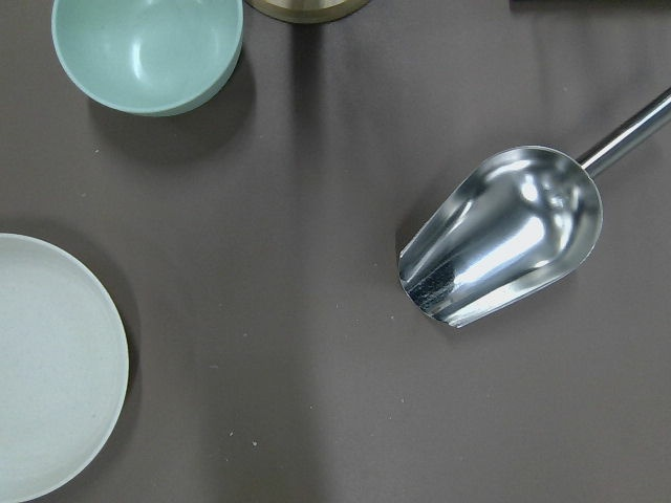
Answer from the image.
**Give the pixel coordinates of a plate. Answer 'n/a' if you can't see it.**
(42, 367)

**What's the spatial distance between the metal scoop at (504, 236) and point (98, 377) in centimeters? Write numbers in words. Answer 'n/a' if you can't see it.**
thirty-two centimetres

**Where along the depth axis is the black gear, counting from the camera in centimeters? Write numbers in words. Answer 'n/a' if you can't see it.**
n/a

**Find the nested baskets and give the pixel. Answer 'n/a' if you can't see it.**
n/a

